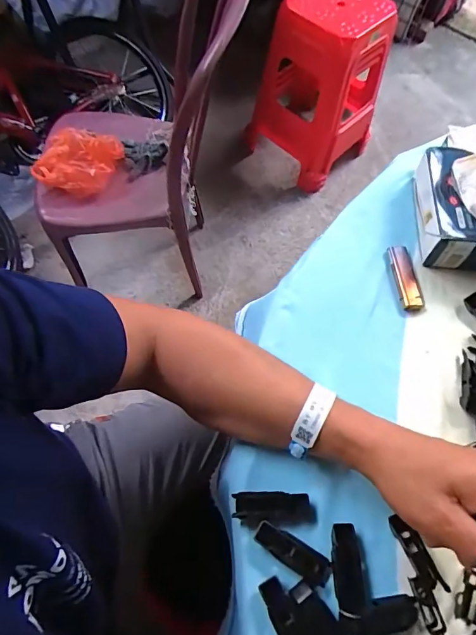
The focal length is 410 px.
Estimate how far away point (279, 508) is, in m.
0.352
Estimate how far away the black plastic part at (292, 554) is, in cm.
34.4
